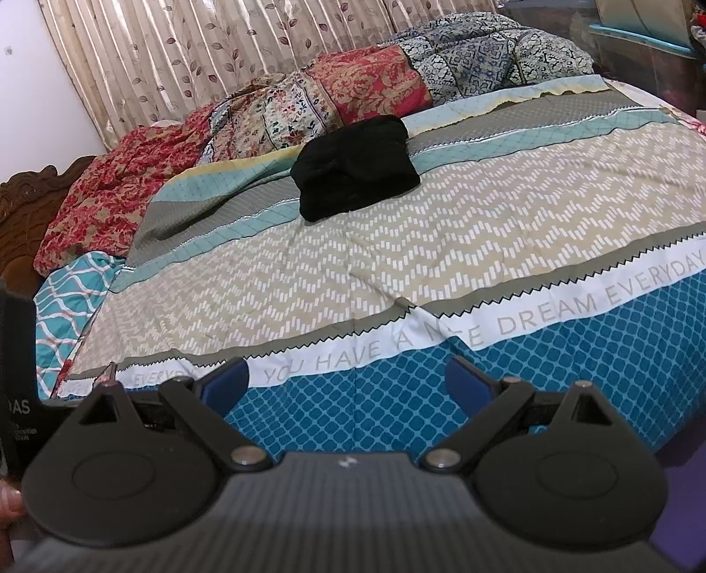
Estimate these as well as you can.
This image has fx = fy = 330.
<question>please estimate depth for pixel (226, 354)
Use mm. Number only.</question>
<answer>355</answer>
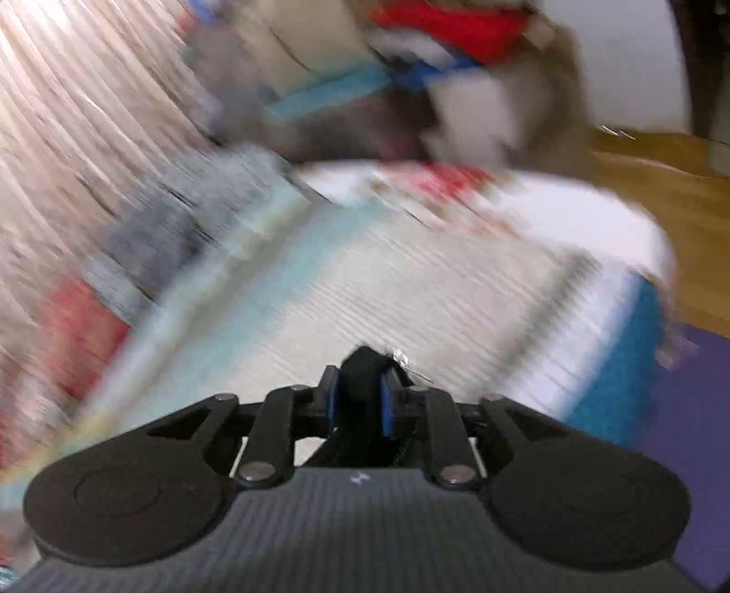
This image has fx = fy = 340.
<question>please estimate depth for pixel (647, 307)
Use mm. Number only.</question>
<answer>251</answer>
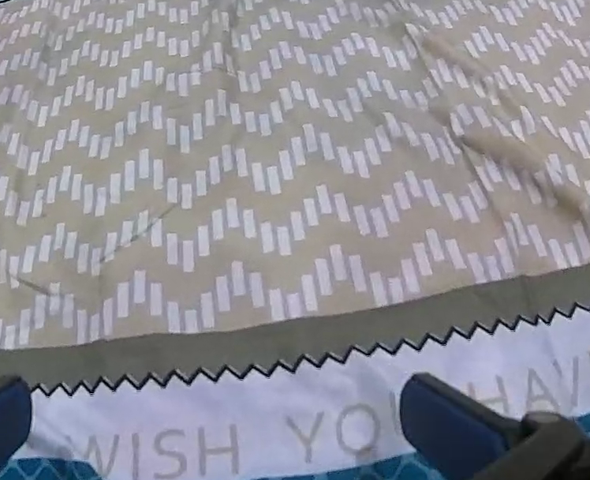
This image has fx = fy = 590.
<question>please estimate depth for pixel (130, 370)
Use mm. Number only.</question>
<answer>205</answer>
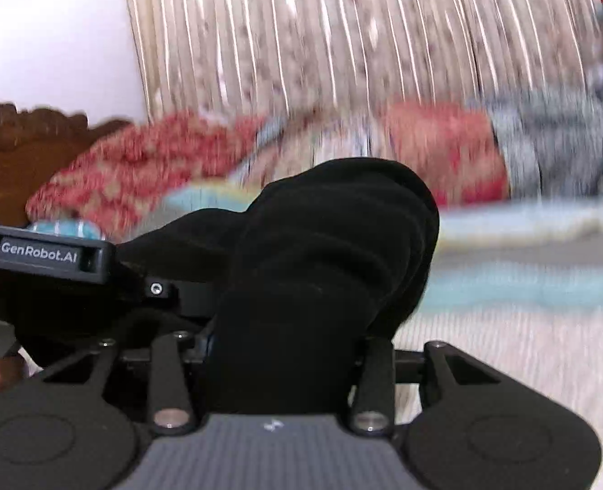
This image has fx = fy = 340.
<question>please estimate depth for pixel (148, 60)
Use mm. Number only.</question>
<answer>1296</answer>
